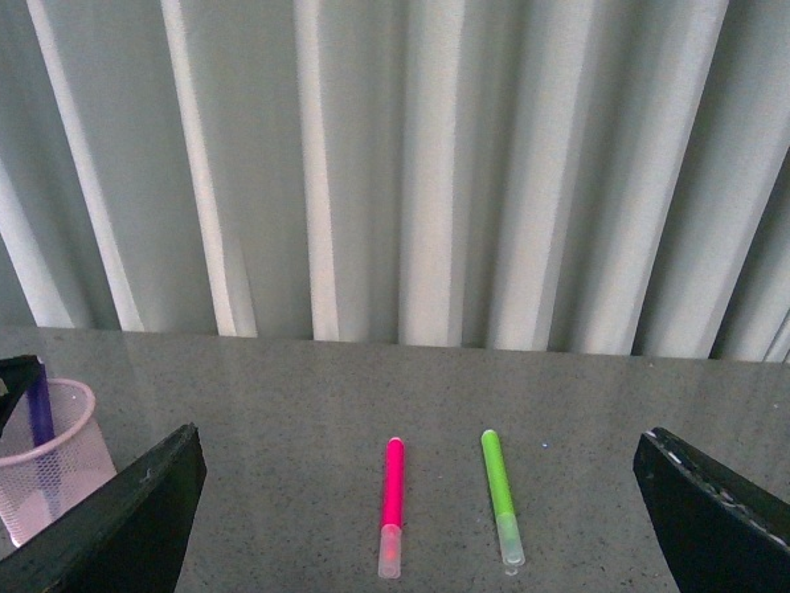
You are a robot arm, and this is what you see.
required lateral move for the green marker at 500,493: right
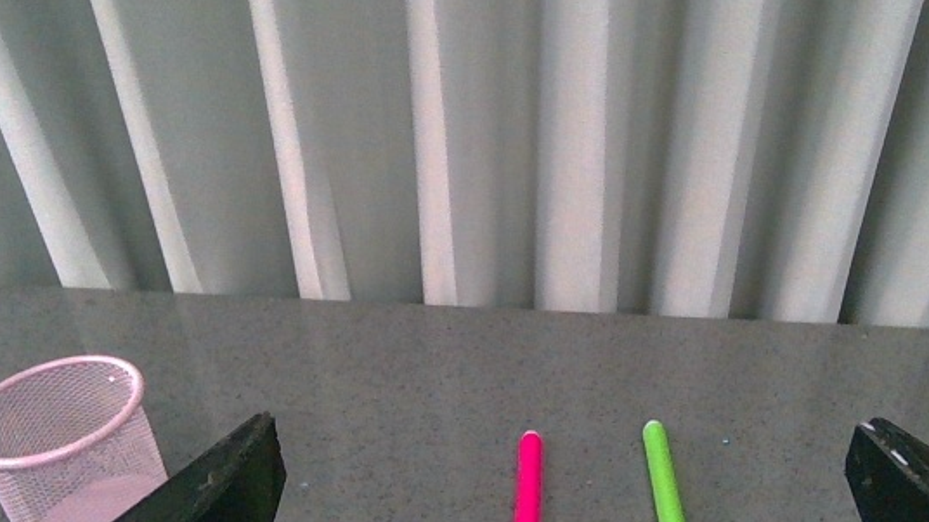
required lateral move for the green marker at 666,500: right
